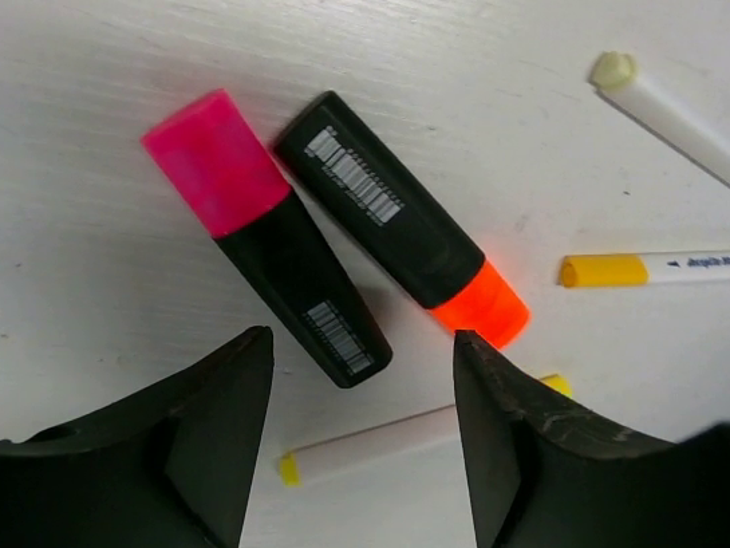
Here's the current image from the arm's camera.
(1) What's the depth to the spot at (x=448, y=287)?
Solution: 0.169 meters
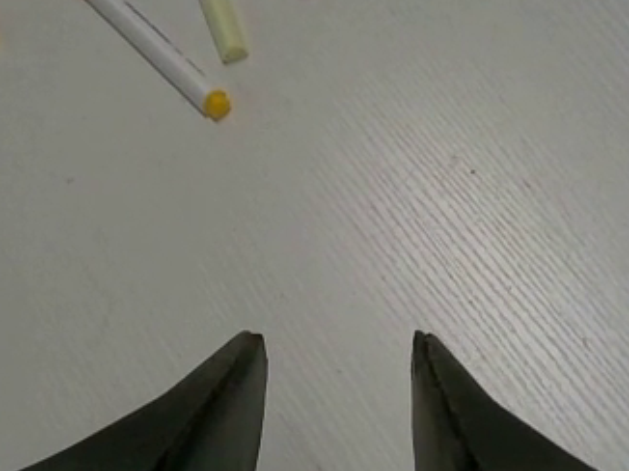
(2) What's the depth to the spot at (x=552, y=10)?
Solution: 0.344 meters
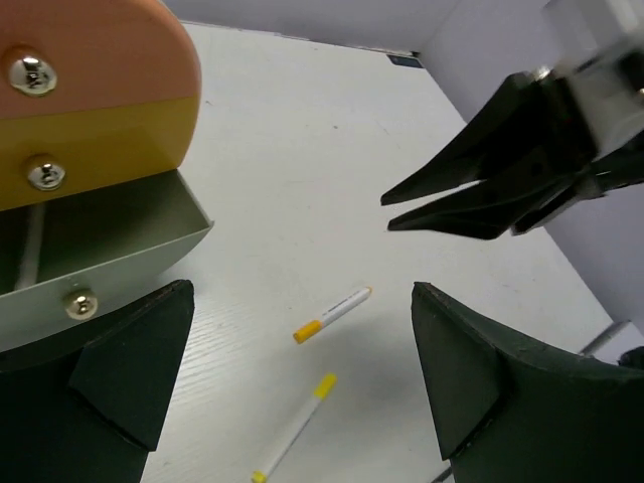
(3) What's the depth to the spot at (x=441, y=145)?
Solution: 0.765 meters
